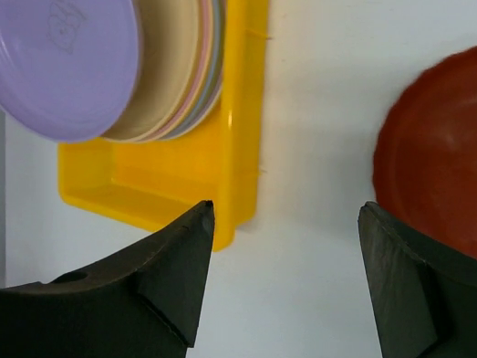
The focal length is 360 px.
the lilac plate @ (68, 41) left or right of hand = left
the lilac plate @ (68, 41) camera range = 310 mm
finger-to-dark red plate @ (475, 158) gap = 168 mm
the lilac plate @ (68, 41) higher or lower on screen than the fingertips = higher
